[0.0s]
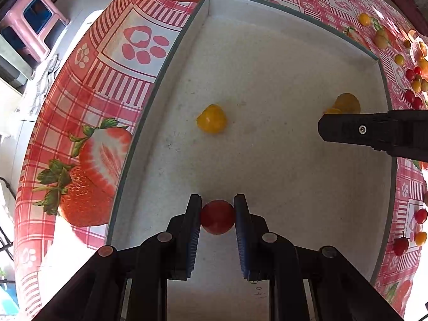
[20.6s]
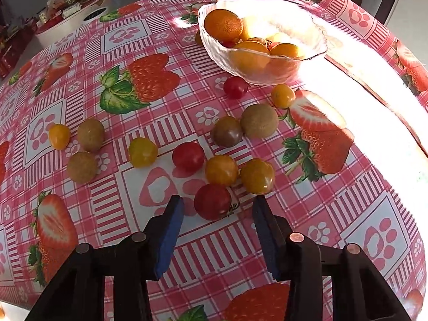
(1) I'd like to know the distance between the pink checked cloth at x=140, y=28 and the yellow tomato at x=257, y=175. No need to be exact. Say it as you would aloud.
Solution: Twenty-six centimetres
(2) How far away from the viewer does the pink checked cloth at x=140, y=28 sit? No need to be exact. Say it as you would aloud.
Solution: Twenty-three centimetres
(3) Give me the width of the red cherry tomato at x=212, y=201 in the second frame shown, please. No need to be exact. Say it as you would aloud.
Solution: Two centimetres
